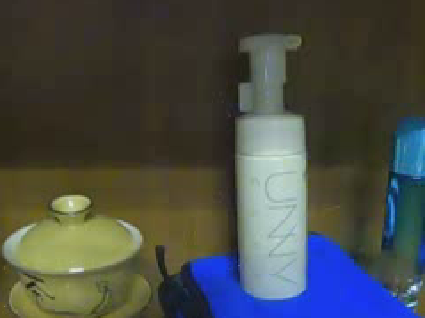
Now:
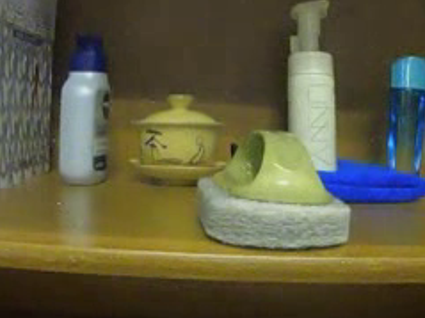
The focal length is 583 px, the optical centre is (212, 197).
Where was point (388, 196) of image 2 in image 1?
out of view
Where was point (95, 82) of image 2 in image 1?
out of view
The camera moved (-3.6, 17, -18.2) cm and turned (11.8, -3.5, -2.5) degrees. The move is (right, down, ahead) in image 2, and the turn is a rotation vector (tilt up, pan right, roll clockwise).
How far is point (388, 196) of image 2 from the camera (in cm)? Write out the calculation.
Match in image 1: out of view, so can't triangulate
Depth: about 43.7 cm
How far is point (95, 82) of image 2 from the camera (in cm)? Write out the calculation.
Match in image 1: out of view, so can't triangulate
Depth: about 45.4 cm
